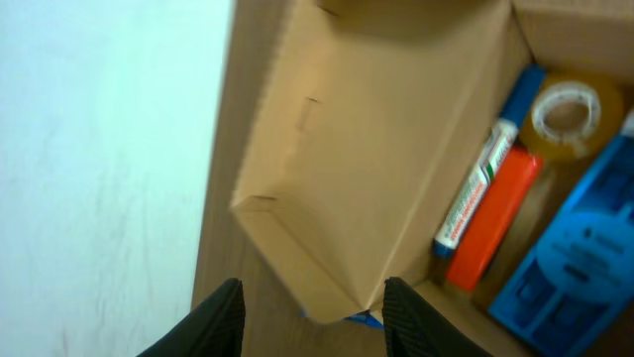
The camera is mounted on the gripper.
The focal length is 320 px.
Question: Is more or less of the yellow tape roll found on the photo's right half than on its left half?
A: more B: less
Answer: A

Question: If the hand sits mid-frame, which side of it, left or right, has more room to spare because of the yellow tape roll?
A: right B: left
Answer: B

